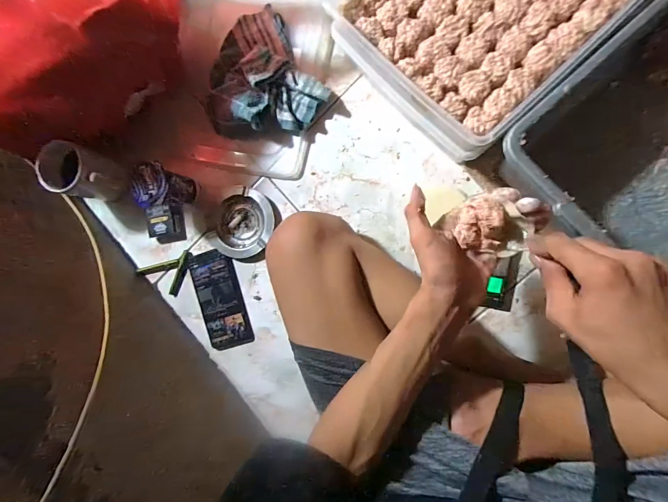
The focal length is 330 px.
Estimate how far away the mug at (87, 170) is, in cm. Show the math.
Opposite edges: (34, 164), (128, 179)
Physical size across the line of sight: about 15.9 cm
Size in pixels = sqrt((128 - 34)^2 + (179 - 164)^2) = 95 px
Depth = focal length * physical size / size in pixels = 330 * 15.9 / 95 = 55.2 cm
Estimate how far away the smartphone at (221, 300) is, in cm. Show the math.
Opposite edges: (207, 251), (234, 347)
Physical size across the line of sight: about 17.2 cm
Size in pixels = sqrt((234 - 207)^2 + (347 - 251)^2) = 100 px
Depth = focal length * physical size / size in pixels = 330 * 17.2 / 100 = 56.8 cm
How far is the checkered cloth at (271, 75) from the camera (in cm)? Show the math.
Opposite edges: (270, 4), (270, 134)
Physical size across the line of sight: about 20.8 cm
Size in pixels = 134 - 4 = 130 px
Depth = focal length * physical size / size in pixels = 330 * 20.8 / 130 = 52.8 cm
